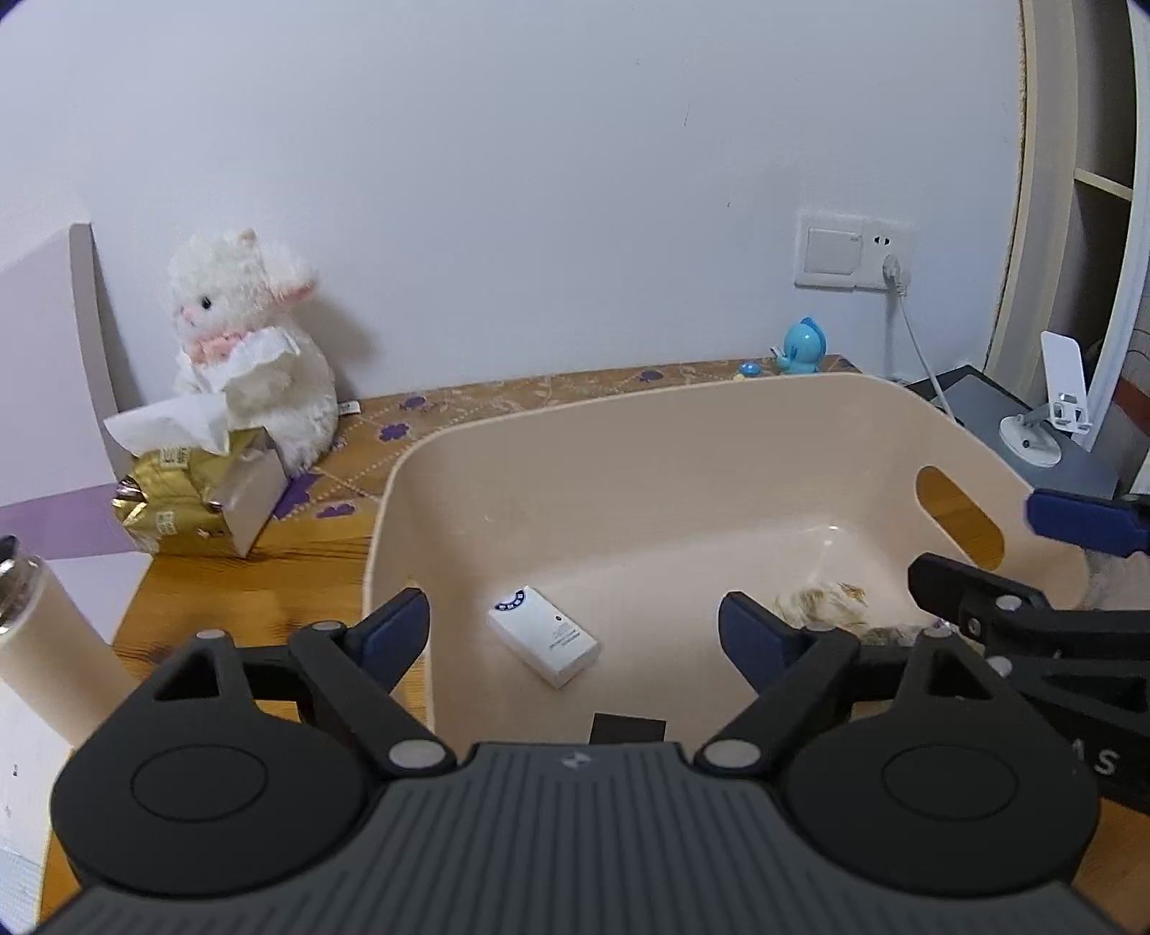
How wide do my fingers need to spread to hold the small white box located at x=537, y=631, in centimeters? 3.4
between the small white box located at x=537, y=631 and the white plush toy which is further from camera white plush toy
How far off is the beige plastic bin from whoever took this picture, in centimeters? 32.1
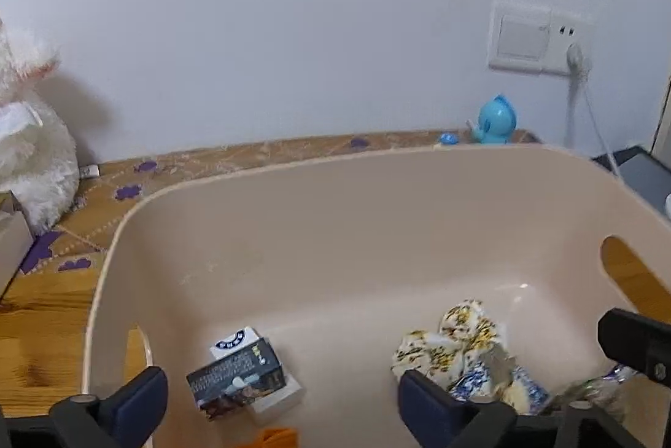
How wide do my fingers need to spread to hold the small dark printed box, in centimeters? 2.9
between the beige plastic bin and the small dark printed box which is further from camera beige plastic bin
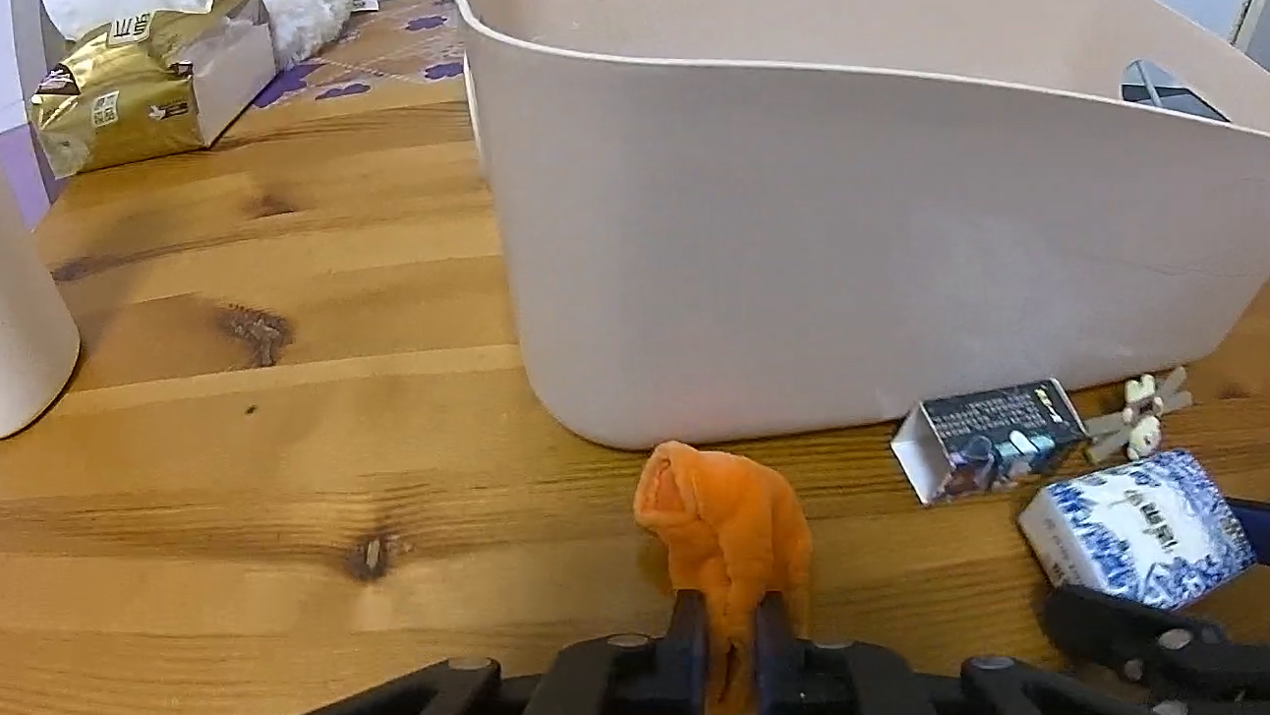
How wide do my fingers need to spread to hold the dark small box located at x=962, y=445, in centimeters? 2.8
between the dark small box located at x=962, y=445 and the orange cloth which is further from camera dark small box
